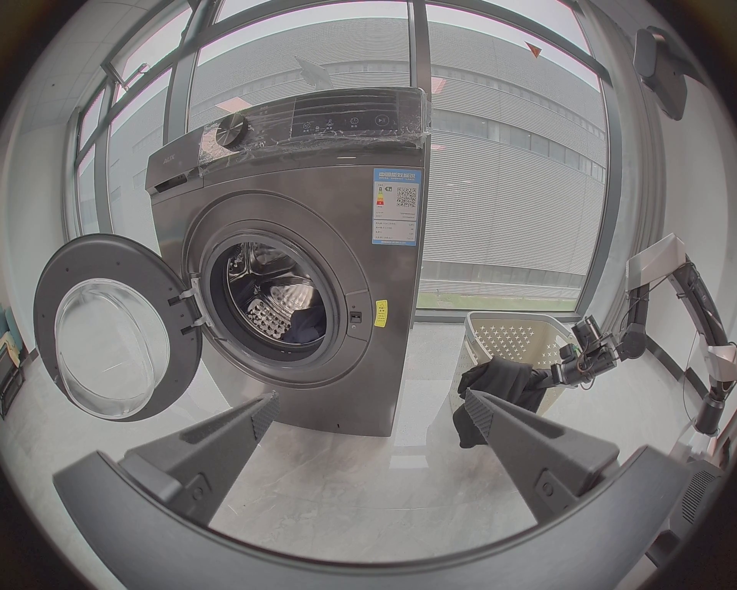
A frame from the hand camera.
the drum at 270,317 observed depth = 67.4 centimetres
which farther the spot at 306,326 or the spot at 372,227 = the spot at 306,326
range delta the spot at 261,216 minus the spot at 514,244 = -71.9 centimetres
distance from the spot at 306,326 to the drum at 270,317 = 23.6 centimetres
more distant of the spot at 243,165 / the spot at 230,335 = the spot at 230,335
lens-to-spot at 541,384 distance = 37.0 centimetres
